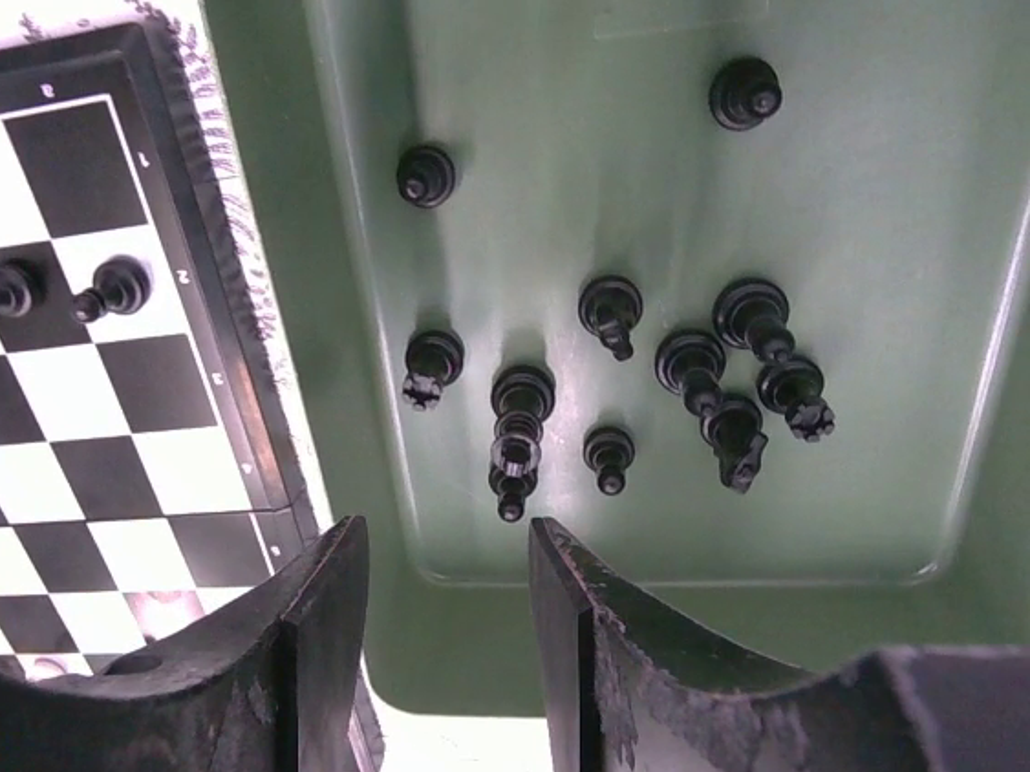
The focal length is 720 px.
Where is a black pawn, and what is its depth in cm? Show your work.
Pixel: (121, 288)
Opposite edges: (75, 295), (149, 280)
Apparent size = √((149 − 75)² + (295 − 280)²) = 76 px
Actual size ≈ 2.1 cm
Depth = focal length × actual size / apparent size = 720 × 2.1 / 76 = 19.9 cm
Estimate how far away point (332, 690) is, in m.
0.111
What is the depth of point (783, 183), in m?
0.181
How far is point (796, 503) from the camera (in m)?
0.225
